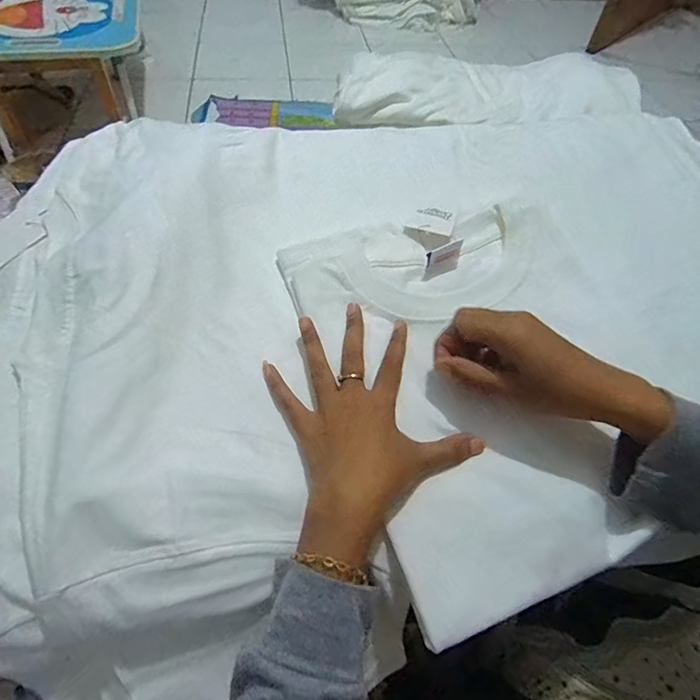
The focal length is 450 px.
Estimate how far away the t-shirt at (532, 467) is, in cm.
37.9
